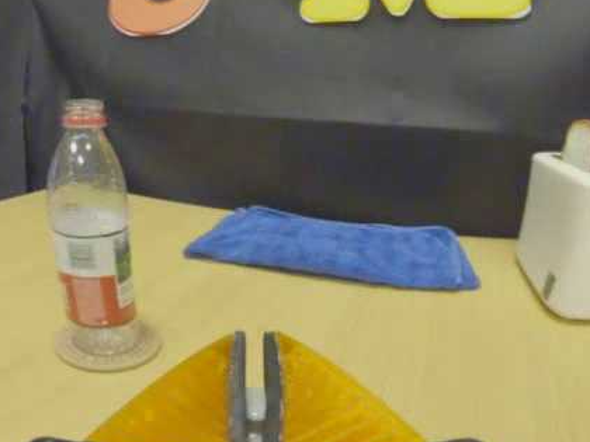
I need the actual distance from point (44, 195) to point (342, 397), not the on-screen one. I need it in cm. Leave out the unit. 85.0
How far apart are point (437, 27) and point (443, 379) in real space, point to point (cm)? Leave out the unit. 52.2
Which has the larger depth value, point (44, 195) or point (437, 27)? point (44, 195)
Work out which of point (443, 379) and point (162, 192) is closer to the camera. point (443, 379)
